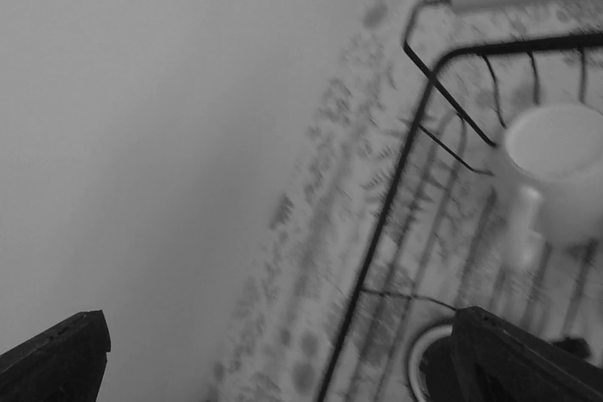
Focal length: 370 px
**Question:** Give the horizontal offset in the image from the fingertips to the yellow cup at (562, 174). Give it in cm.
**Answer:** 17 right

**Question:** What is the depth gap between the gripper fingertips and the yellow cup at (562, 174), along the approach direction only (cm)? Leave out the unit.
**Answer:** 14

